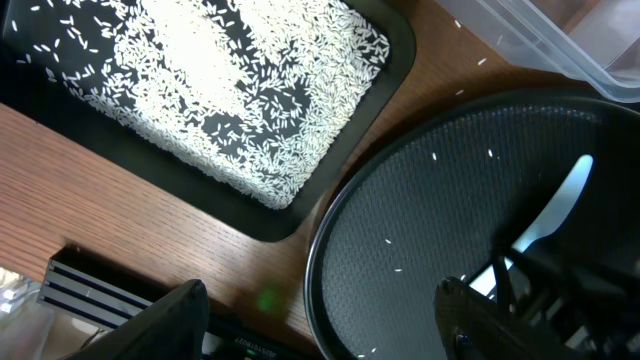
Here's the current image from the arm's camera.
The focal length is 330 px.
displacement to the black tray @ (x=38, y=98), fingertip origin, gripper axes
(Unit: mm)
212 millimetres left, 21 millimetres up, 171 millimetres forward

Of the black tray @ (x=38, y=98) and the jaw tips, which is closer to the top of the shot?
the black tray @ (x=38, y=98)

